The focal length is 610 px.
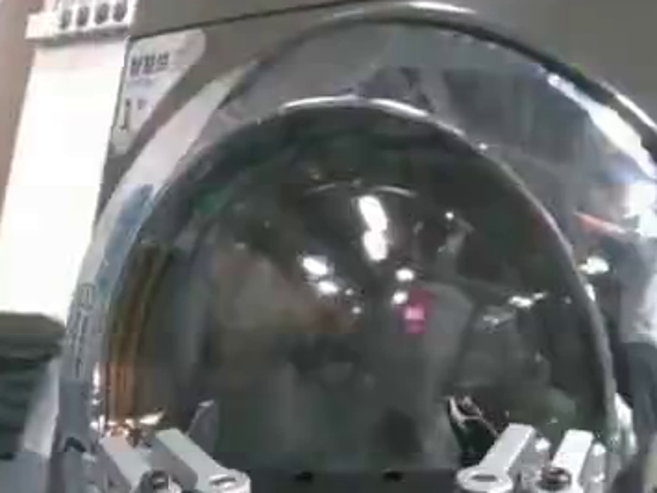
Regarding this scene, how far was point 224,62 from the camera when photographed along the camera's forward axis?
0.55 metres

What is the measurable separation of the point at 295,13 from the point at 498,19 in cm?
18.0

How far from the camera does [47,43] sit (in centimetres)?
208.5

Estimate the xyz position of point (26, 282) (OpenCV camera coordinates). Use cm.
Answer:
(-103.9, 12.4, 202.8)

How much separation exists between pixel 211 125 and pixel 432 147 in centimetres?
18.2

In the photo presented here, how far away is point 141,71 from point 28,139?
176.0 cm

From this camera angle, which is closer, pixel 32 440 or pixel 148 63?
pixel 148 63

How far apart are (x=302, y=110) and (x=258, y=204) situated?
9.3cm

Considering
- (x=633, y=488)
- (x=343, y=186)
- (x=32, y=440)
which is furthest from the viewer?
(x=32, y=440)

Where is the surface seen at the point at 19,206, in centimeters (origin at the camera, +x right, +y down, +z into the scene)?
(-109.7, -14.1, 209.6)

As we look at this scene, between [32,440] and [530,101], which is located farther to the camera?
[32,440]

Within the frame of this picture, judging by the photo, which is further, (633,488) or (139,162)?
(139,162)

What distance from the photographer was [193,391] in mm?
535

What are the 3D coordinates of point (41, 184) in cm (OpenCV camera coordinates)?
(-99.4, -21.4, 205.3)

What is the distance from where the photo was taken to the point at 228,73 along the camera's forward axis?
1.782ft

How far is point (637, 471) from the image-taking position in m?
0.33

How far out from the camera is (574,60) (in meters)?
0.41

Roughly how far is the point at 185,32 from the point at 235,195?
7.27 inches

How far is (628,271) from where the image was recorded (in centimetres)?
34.7

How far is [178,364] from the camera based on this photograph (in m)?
0.54

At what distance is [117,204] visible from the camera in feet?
1.76

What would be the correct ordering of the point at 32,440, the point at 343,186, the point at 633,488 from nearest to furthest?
the point at 633,488 → the point at 343,186 → the point at 32,440

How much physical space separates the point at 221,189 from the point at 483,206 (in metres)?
0.22
